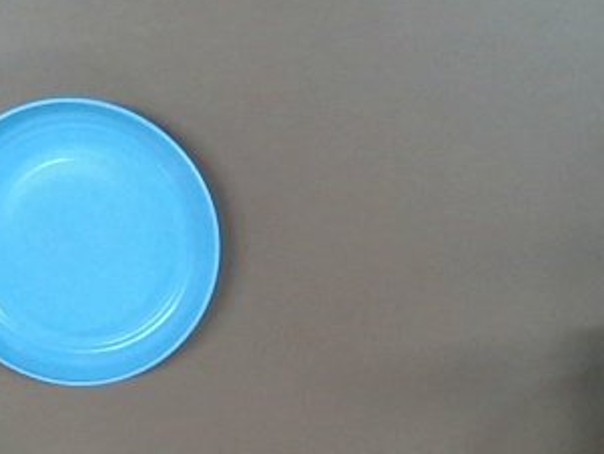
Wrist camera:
The direct distance between the blue plate @ (77, 240) and point (277, 185) works out to 146 millimeters.
The depth of the blue plate @ (77, 240) is 536 millimeters.
In camera coordinates, point (596, 378) has a depth of 604 millimeters.
The camera sees point (255, 133) at a depth of 545 millimeters.
From the look of it, point (277, 185) is 553 millimeters from the camera.
